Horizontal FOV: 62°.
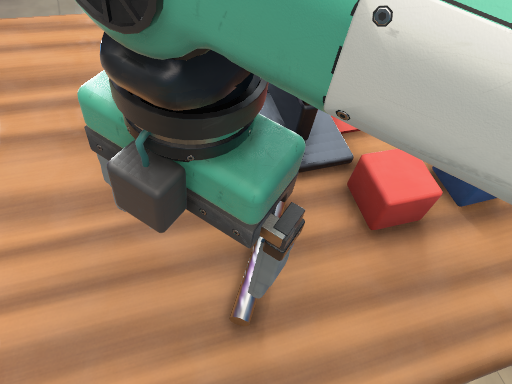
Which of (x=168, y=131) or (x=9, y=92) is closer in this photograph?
(x=168, y=131)

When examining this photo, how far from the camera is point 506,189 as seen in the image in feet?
0.335

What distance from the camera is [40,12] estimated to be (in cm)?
178.6

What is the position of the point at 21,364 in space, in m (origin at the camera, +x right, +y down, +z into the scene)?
(-0.163, 0.120, 0.294)

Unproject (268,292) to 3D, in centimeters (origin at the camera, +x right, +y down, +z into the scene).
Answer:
(1.0, 8.3, 34.9)

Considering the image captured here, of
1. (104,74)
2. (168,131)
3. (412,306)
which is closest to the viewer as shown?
(168,131)

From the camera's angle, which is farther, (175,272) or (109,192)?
(109,192)

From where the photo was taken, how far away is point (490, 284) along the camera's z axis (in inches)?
15.01

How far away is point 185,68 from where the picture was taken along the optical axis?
0.147m

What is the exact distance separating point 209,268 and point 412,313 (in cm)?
17.4

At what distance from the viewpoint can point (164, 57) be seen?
5.39 inches

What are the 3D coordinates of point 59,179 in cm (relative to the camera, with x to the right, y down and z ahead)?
(-17.9, -1.1, 38.5)

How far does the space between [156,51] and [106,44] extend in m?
0.028

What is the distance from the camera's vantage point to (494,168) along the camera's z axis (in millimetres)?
99

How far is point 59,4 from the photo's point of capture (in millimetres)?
1834

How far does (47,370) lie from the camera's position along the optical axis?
0.965 feet

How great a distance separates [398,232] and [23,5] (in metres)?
1.975

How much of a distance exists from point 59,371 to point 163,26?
0.268 m

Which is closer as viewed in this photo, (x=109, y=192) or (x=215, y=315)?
(x=215, y=315)

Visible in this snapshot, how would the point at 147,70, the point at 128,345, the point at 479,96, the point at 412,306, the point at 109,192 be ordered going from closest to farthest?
the point at 479,96 → the point at 147,70 → the point at 128,345 → the point at 412,306 → the point at 109,192

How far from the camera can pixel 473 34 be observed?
8.4 cm

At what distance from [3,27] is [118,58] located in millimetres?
449

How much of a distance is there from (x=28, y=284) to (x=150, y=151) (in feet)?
0.656
